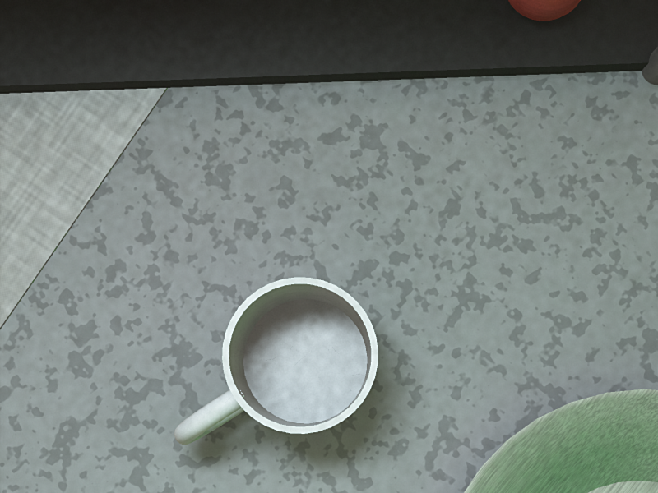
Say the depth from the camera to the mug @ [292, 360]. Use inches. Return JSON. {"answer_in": 22.0}
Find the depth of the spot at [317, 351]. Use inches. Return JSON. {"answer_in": 22.0}
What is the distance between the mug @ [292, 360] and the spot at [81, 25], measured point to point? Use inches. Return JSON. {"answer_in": 8.3}
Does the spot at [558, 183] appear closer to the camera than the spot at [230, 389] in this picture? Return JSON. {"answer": false}
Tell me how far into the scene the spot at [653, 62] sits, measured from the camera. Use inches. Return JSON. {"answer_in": 22.0}
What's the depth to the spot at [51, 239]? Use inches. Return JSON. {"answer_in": 22.5}
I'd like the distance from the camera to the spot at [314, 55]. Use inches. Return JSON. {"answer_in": 22.4}
